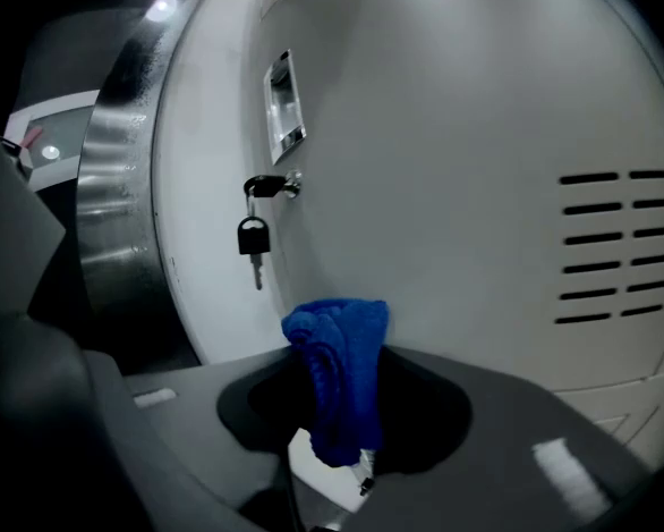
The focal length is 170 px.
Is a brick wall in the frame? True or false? False.
Which one is more in the foreground, the pale grey locker door at x=466, y=123 or pixel x=212, y=251? The pale grey locker door at x=466, y=123.
